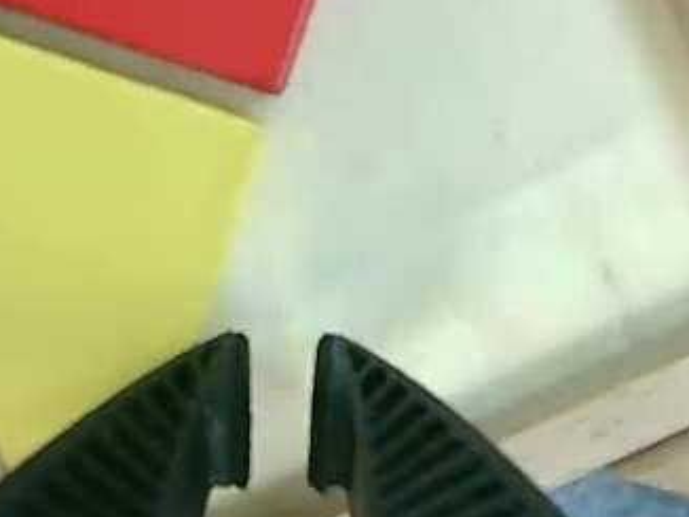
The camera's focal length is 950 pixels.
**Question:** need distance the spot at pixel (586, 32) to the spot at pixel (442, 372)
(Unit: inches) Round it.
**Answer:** Straight line: 2 in.

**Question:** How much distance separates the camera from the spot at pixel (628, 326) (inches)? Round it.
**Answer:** Close to 5 in.

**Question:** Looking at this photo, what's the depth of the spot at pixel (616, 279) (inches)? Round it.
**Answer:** The depth is 5 in.

